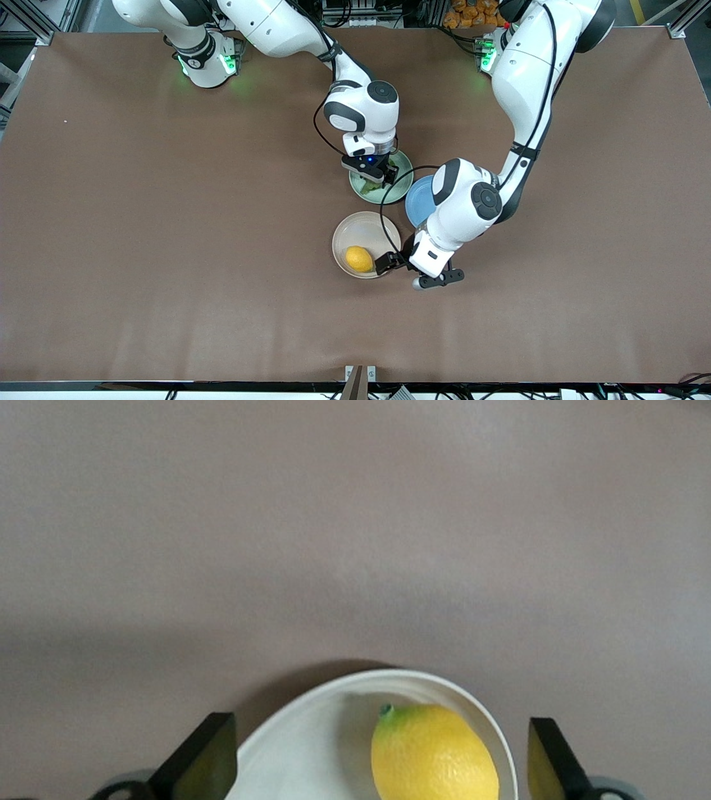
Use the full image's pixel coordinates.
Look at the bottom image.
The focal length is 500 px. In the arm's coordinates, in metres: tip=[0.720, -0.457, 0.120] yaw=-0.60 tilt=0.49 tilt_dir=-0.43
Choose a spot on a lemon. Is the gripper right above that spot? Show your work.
Lemon: at (435, 776)
Going straight down, the gripper lands at: (293, 666)
Error right in the image ≈ 0.053 m
Error up in the image ≈ -0.047 m
Image right, in the arm's axes = (cos(yaw), sin(yaw)) = (cos(-0.60), sin(-0.60)) = (0.825, -0.565)
Image up, in the arm's axes = (-sin(yaw), cos(yaw)) = (0.565, 0.825)
Move = error right × image right + error up × image up = 0.053 × (0.825, -0.565) + (-0.047) × (0.565, 0.825) = (0.017, -0.069) m
New position = tip + move = (0.720, -0.457) + (0.017, -0.069) = (0.737, -0.526) m
Distance to move = √(0.017² + (-0.069)²) = 0.071 m
Lined up (within 0.02 m)? 0.071 ≥ 0.02, so no
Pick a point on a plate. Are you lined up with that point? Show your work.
Plate: at (295, 778)
Going straight down, the gripper lands at: (293, 666)
Error right in the image ≈ -0.001 m
Error up in the image ≈ -0.060 m
Image right, in the arm's axes = (cos(yaw), sin(yaw)) = (cos(-0.60), sin(-0.60)) = (0.825, -0.565)
Image up, in the arm's axes = (-sin(yaw), cos(yaw)) = (0.565, 0.825)
Move = error right × image right + error up × image up = -0.001 × (0.825, -0.565) + (-0.060) × (0.565, 0.825) = (-0.035, -0.049) m
New position = tip + move = (0.720, -0.457) + (-0.035, -0.049) = (0.685, -0.506) m
Distance to move = √((-0.035)² + (-0.049)²) = 0.060 m
Lined up (within 0.02 m)? 0.060 ≥ 0.02, so no
